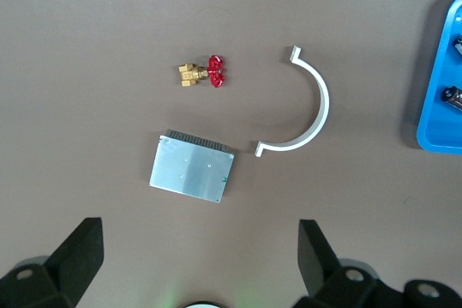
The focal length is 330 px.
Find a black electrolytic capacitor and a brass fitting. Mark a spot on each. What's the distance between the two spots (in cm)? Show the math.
Black electrolytic capacitor: pixel (453, 95), depth ≈ 53.8 cm
Brass fitting: pixel (190, 73), depth ≈ 54.5 cm
Difference across the image ≈ 43.2 cm
Depth difference = 54.5 - 53.8 = 0.7 cm
Total distance = sqrt(difference across the image^2 + depth difference^2) = sqrt(43.2^2 + 0.7^2) = 43.2 cm
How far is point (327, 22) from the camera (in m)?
0.542
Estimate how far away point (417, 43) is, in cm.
54.8
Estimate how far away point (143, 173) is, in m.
0.621
